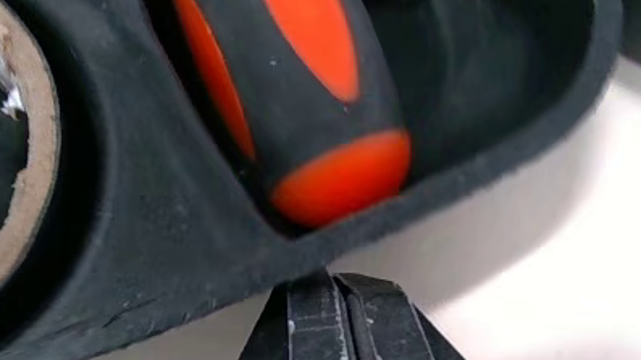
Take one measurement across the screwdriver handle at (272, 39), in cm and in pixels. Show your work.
Actual size ≈ 2.6 cm
Edge pixels: (199, 70), (362, 3)
Size in the image = √((362 − 199)² + (70 − 3)²) = 176 px
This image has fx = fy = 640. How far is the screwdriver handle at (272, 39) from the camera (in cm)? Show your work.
Distance from the camera = focal length × actual size / size in the image = 640 × 2.6 / 176 = 9.5 cm
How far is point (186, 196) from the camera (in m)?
0.09
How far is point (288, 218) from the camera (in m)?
0.10
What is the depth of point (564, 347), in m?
0.11
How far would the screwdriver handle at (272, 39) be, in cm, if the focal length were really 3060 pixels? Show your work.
Distance from the camera = focal length × actual size / size in the image = 3060 × 2.6 / 176 = 45.2 cm
